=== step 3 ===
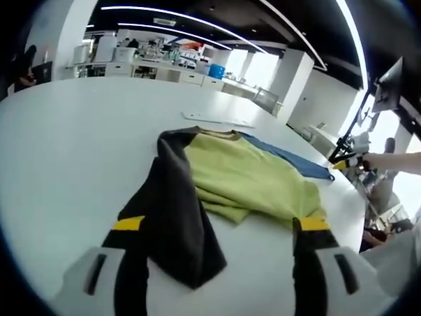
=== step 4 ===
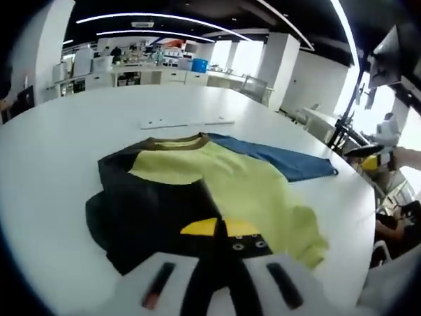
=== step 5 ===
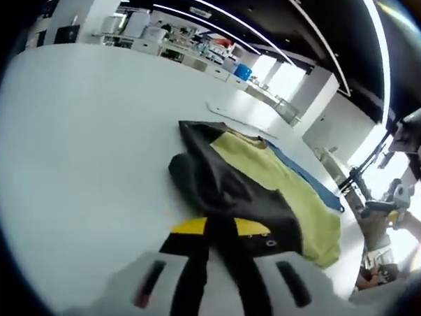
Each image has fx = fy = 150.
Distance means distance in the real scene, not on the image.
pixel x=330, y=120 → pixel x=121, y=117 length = 545.9 cm
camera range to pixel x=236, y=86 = 222.2 cm
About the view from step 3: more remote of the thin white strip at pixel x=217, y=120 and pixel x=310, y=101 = Pixel x=310, y=101
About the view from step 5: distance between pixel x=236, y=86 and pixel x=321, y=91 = 289.4 cm
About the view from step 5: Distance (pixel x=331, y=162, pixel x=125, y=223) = 241.3 cm
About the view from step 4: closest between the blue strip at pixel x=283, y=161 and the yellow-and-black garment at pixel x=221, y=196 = The yellow-and-black garment
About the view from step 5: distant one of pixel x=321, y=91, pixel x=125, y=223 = Pixel x=321, y=91
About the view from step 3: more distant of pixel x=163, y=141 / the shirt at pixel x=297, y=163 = The shirt at pixel x=297, y=163
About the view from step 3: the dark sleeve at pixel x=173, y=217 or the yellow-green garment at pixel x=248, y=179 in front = The dark sleeve
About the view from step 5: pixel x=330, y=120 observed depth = 358.4 cm
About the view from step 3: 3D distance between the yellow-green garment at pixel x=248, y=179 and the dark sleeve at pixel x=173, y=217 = 17.1 cm
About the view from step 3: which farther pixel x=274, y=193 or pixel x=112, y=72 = Pixel x=112, y=72
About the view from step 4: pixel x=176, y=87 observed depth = 78.0 cm
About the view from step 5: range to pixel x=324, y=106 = 339.8 cm
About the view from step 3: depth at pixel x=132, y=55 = 153.8 cm
